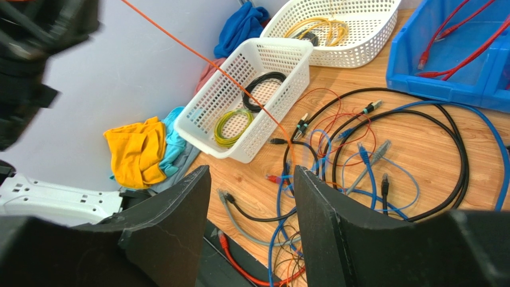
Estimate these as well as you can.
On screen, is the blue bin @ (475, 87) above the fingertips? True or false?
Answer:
True.
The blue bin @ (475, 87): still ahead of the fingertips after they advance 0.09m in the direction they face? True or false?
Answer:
True.
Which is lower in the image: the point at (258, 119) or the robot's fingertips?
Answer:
In the image, the robot's fingertips appear lower than the point at (258, 119).
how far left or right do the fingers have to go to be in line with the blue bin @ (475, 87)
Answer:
Should be 34.7cm to the right.
